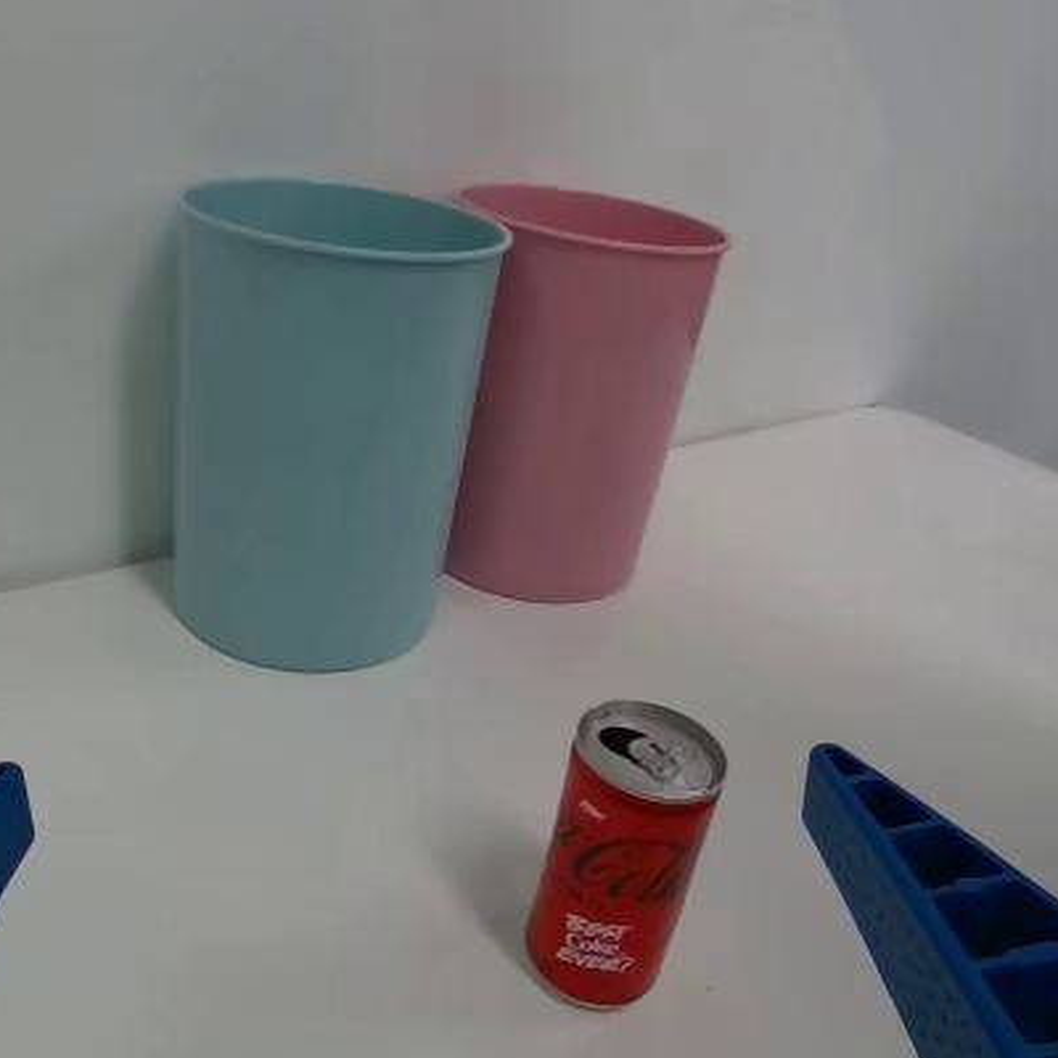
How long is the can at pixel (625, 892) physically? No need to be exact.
11 centimeters

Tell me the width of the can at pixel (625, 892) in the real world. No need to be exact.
5 centimeters

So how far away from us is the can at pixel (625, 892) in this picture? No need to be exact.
35 centimeters

